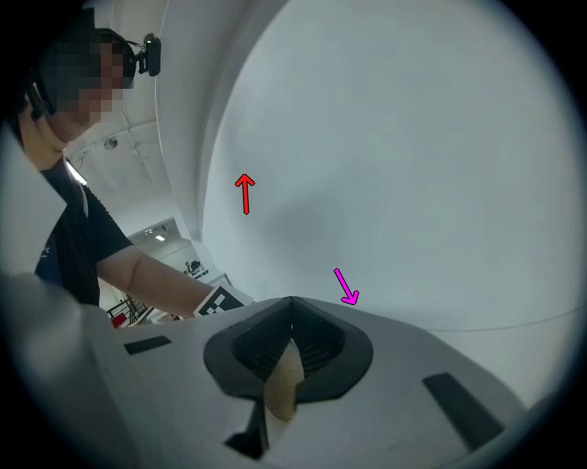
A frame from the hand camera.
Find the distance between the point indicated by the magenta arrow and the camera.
0.228 m
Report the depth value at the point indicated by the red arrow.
0.332 m
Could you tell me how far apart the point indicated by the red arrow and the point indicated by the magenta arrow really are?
0.379 m
